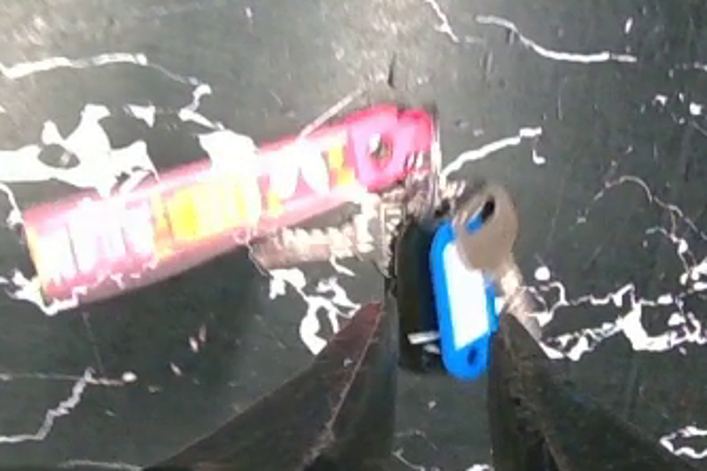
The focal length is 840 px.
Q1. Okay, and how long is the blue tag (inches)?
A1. About 1.5 inches

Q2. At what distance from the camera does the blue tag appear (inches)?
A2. About 9.3 inches

